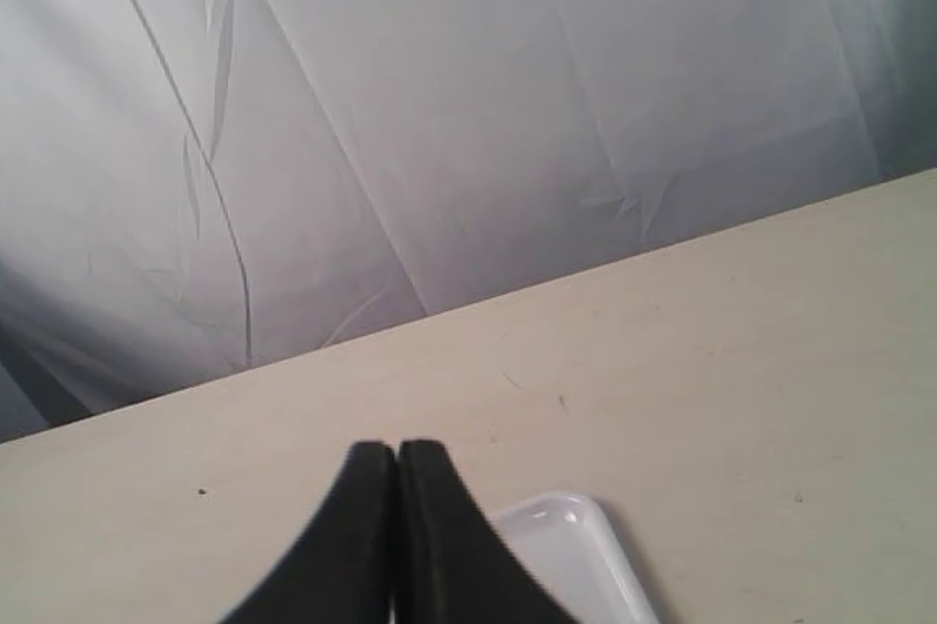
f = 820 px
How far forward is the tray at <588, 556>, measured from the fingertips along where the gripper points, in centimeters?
28.3 centimeters ahead.
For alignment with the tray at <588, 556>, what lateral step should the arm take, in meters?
0.110 meters to the right, more or less.
